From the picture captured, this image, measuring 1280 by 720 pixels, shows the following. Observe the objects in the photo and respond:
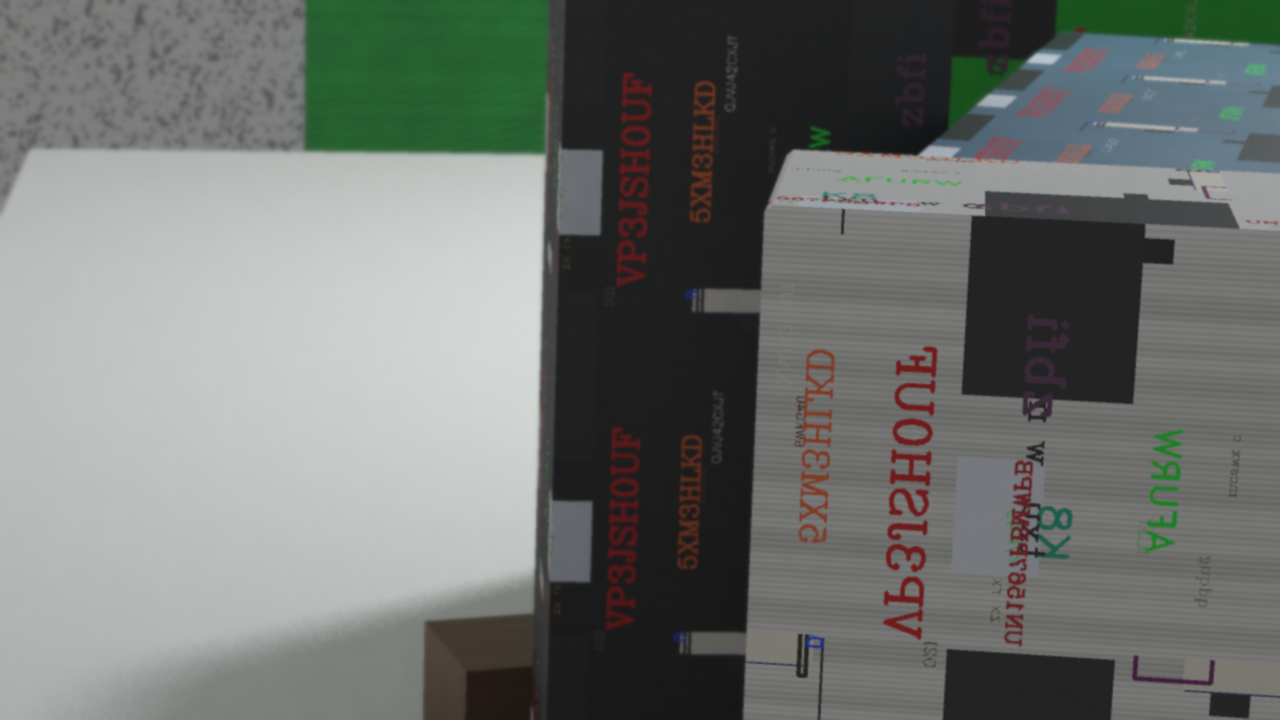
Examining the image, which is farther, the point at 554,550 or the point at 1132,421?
the point at 554,550

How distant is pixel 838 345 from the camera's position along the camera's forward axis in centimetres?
33.5

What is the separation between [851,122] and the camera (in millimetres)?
534

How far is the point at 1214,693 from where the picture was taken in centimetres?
34.0

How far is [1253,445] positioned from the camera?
1.092ft

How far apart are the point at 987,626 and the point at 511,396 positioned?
2.033 feet

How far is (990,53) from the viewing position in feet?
2.445

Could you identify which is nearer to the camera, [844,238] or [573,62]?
[844,238]

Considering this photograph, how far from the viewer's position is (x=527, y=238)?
1212 millimetres

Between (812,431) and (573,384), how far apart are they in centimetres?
20.6

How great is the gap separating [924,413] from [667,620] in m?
0.223

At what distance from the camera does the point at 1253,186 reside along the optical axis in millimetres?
356

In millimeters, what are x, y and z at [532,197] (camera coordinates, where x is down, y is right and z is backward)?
(-69, -46, -1303)

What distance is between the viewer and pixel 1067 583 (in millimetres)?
339

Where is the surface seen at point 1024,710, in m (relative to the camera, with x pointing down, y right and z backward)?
(0.039, 0.043, -0.342)

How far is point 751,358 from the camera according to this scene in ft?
1.782

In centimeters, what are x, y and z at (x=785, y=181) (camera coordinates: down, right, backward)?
(-2.0, 1.7, -34.9)

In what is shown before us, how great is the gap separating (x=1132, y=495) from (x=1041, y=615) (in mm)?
17

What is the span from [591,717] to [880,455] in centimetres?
22.8

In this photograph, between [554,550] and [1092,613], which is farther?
[554,550]

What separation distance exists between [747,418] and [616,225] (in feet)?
0.139
